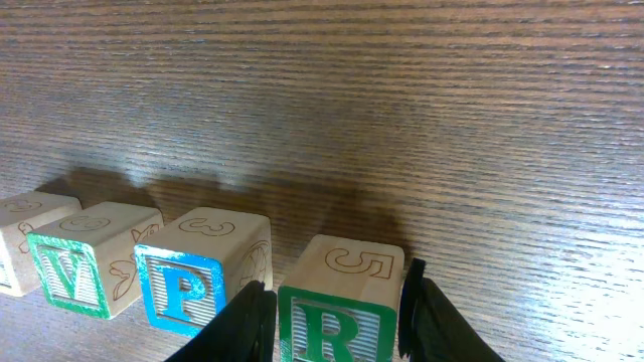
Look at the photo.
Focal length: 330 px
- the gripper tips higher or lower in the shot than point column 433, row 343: higher
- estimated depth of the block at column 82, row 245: 103 mm
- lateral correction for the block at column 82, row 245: left
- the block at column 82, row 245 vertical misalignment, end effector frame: up by 9 mm
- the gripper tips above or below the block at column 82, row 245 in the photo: below
